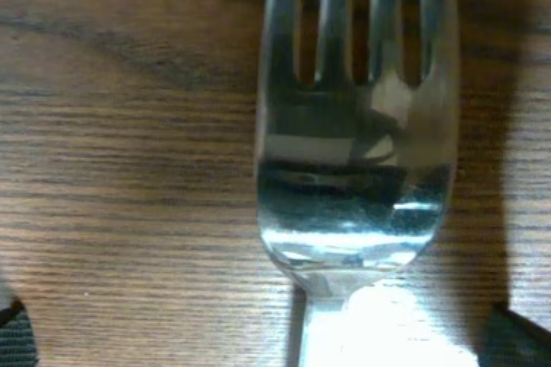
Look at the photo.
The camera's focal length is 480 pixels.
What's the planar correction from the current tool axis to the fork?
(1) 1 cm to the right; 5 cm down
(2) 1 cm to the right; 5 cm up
2
